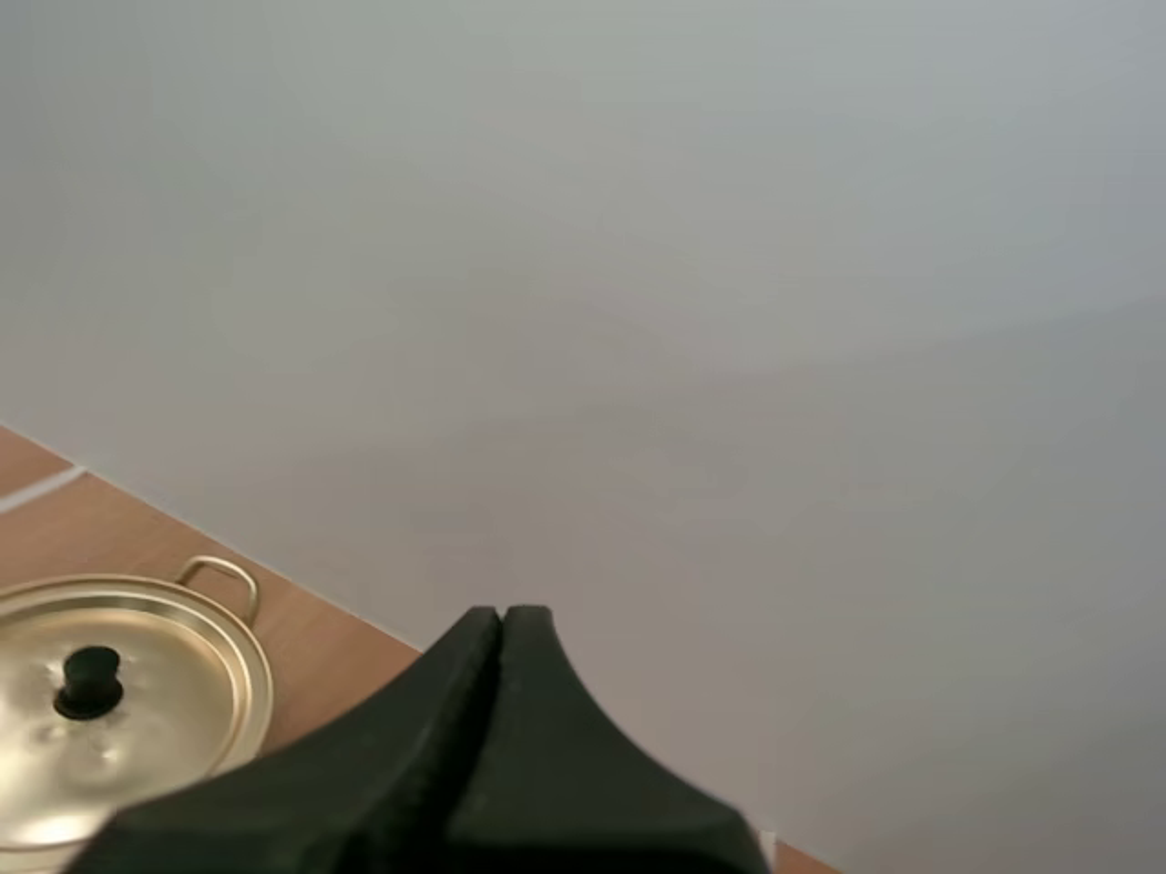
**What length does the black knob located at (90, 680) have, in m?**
0.034 m.

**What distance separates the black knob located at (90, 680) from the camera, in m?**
0.326 m.

